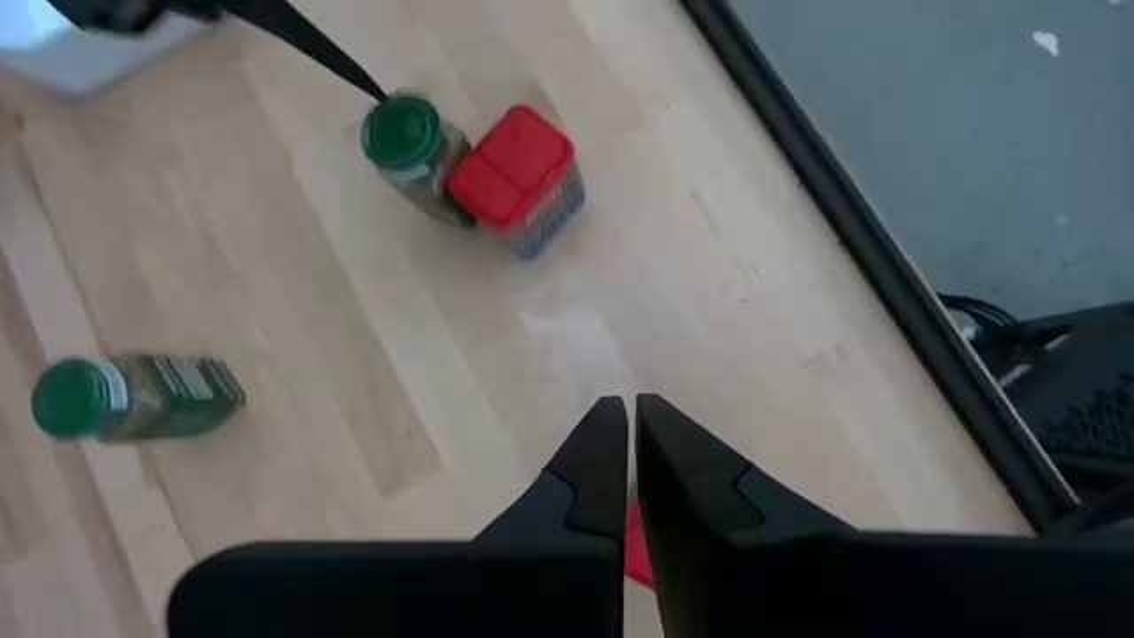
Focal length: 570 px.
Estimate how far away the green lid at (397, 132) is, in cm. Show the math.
True size ≈ 4.4 cm
Edge pixels: (362, 132), (442, 132)
Size in the image = 442 − 362 = 80 px
Distance = focal length × true size ÷ size in the image = 570 × 4.4 ÷ 80 = 31.4 cm
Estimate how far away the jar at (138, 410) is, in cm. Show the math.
True size ≈ 5.1 cm
Edge pixels: (138, 355), (138, 440)
Size in the image = 440 − 355 = 85 px
Distance = focal length × true size ÷ size in the image = 570 × 5.1 ÷ 85 = 34.2 cm
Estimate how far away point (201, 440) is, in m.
0.405
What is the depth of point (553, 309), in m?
0.386
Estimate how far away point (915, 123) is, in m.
1.187
